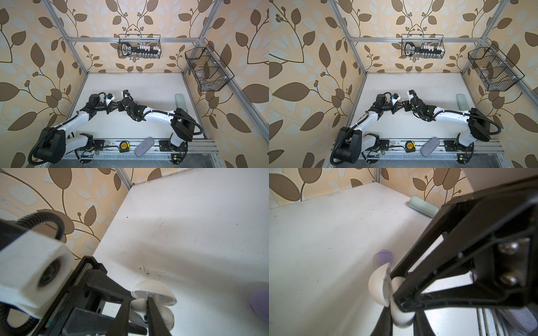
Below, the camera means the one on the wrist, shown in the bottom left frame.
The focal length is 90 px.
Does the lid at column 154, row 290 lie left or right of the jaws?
Right, I think.

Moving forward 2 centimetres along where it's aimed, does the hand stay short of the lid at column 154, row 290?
no

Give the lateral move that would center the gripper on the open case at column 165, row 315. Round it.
That's 1 inch right.

